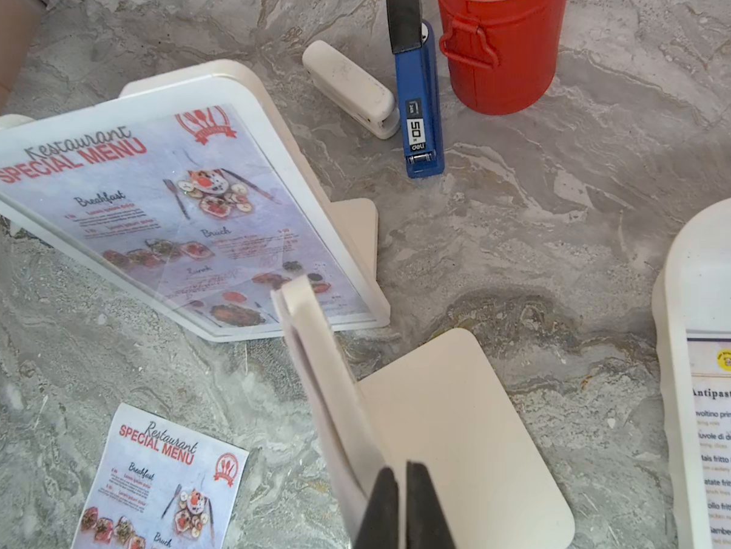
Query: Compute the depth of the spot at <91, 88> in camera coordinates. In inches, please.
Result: 20.9
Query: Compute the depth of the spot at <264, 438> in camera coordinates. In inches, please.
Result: 13.8
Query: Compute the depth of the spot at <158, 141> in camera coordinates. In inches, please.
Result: 7.2
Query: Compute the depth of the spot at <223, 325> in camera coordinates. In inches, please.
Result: 13.7
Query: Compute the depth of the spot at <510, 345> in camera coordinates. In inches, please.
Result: 11.9
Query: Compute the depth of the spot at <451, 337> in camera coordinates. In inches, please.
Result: 12.2
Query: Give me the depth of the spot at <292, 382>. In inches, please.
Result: 13.9
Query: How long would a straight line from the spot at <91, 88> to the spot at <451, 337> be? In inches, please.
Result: 20.8
